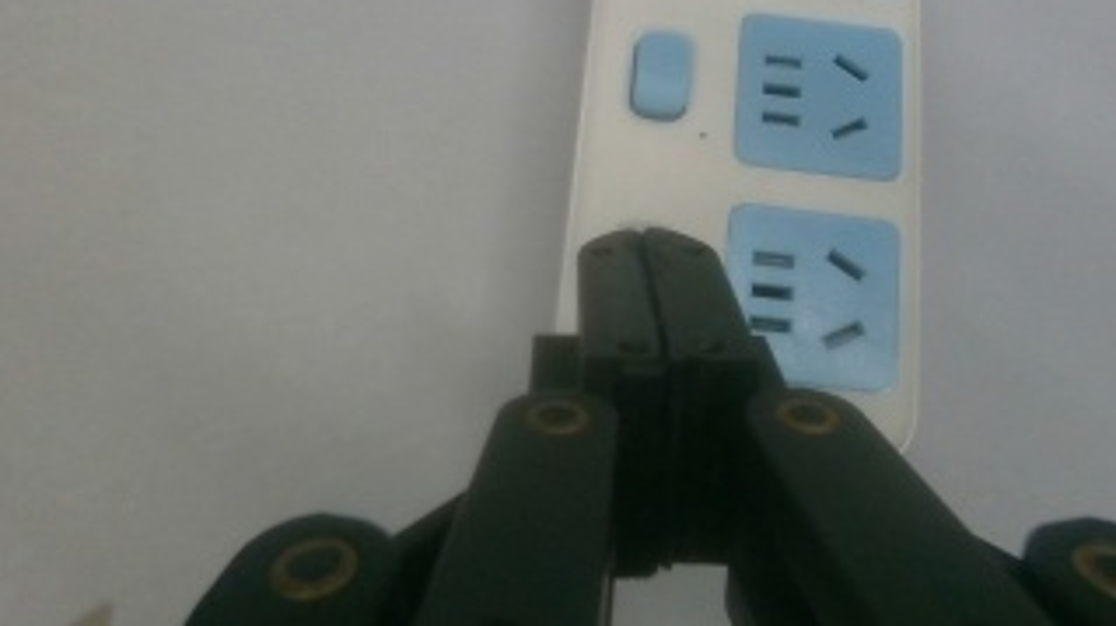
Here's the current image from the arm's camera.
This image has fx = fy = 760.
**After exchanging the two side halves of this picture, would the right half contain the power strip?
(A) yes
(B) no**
(B) no

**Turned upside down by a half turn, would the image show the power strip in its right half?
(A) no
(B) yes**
(A) no

